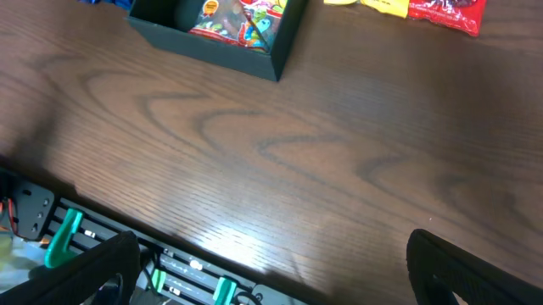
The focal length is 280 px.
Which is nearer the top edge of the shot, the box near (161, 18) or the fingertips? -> the box near (161, 18)
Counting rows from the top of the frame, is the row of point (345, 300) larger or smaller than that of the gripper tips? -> larger
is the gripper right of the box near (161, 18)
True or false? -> true
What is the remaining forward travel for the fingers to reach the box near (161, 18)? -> 14.7 inches
